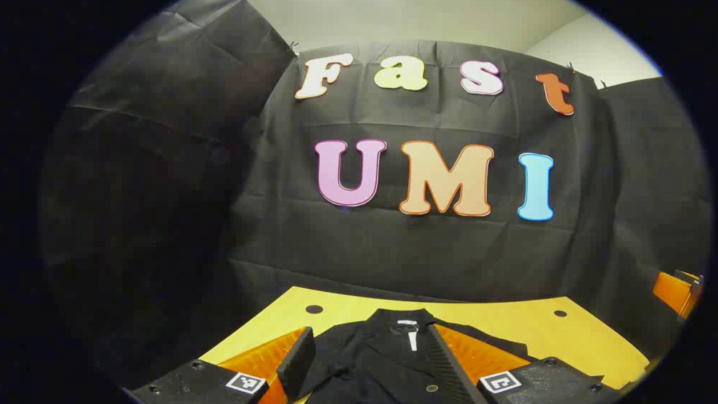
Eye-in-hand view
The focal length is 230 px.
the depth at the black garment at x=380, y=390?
Approx. 243mm.
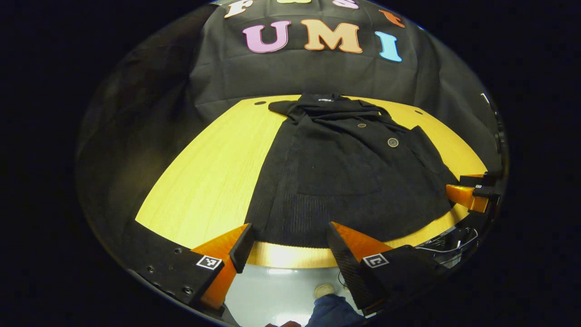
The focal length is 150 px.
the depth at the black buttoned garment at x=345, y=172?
Approx. 192mm.
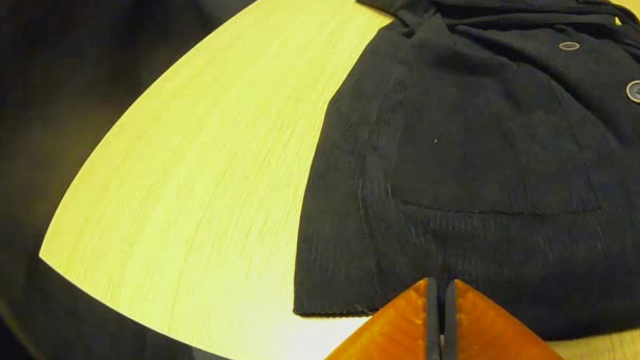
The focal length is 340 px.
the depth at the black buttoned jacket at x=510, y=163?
Approx. 157mm.
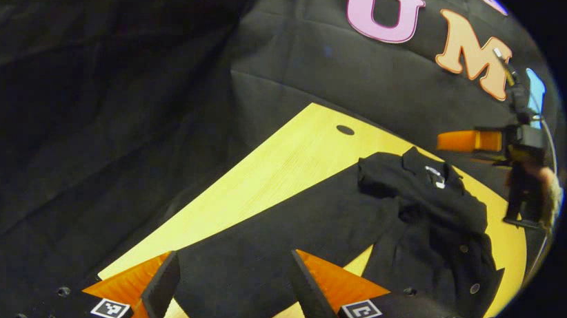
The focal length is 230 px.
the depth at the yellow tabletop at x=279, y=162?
Approx. 364mm.
